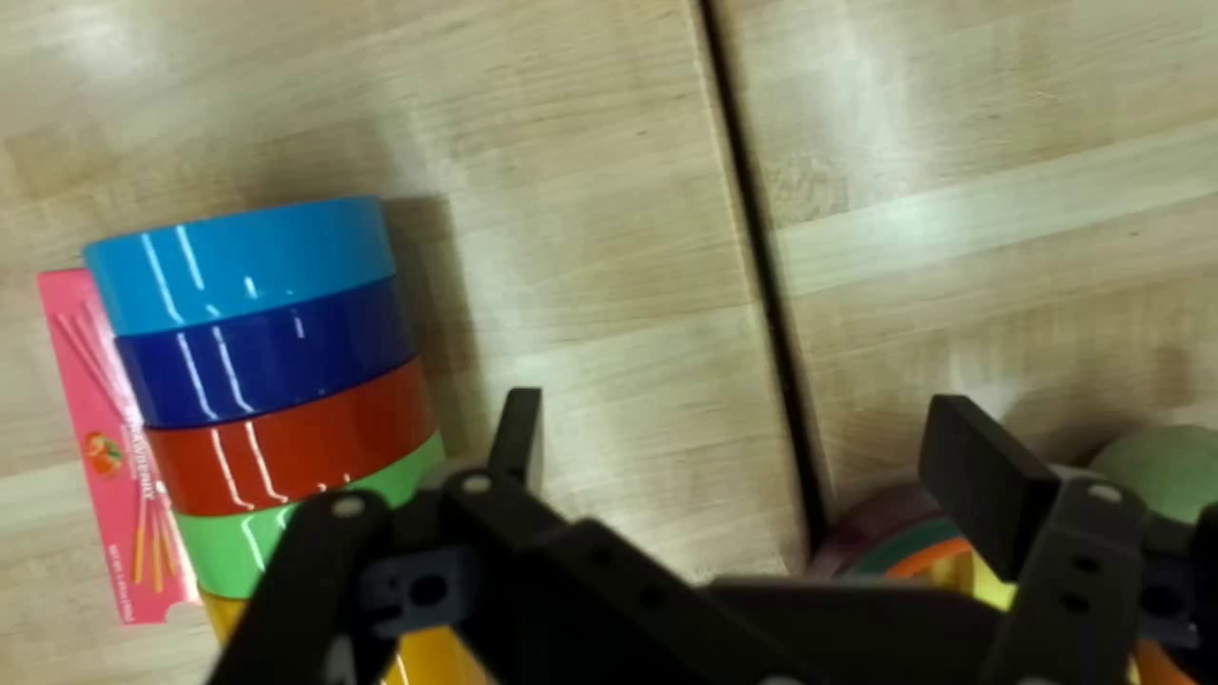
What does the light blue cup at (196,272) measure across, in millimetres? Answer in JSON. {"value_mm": 26}
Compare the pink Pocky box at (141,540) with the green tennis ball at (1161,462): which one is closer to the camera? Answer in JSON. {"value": "green tennis ball"}
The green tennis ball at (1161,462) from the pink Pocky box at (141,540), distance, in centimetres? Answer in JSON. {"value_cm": 37.9}
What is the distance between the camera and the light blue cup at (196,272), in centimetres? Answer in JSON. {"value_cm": 18.6}
